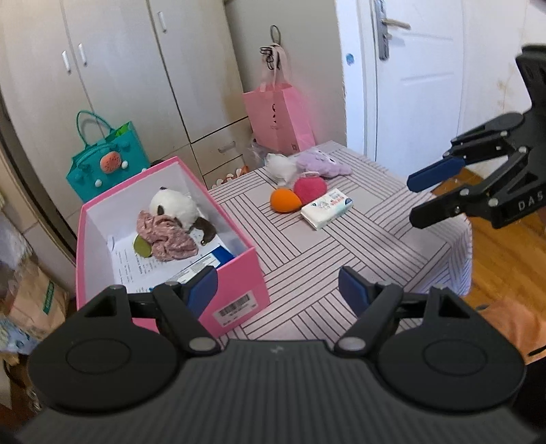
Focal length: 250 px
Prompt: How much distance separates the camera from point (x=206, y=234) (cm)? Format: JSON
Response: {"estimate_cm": 40.8}

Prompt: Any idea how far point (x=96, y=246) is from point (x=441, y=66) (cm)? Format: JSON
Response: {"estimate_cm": 138.7}

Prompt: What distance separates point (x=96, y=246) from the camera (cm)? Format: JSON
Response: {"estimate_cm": 34.6}

